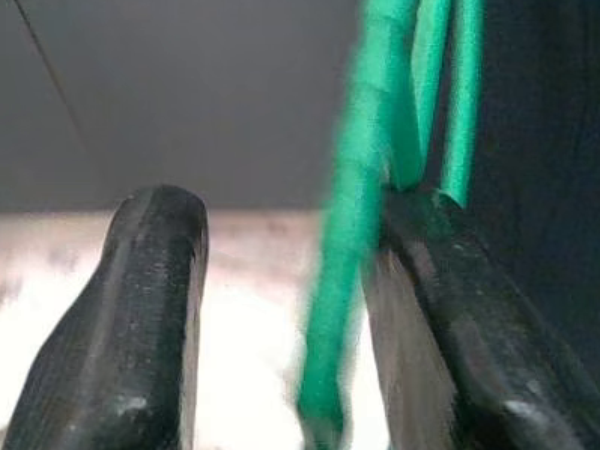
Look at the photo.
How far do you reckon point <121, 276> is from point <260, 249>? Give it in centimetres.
90.5
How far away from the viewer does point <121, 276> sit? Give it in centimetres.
6.7
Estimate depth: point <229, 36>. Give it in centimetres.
51.7
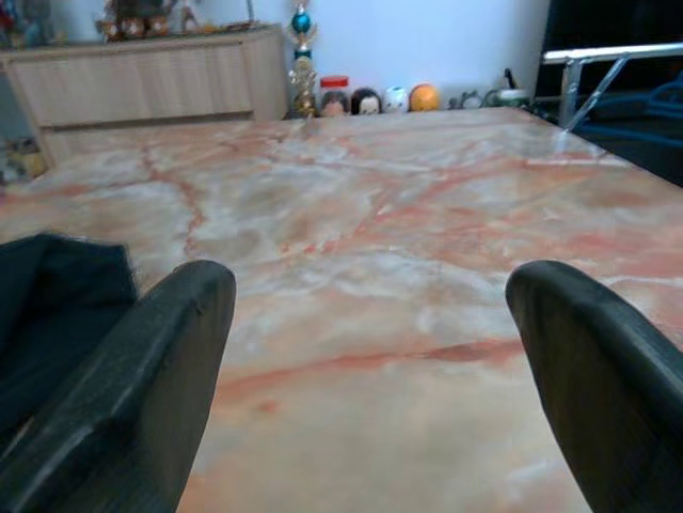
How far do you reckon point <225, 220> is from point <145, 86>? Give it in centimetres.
69.2
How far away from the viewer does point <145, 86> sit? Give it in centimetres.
96.4
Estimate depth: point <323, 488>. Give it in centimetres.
19.1
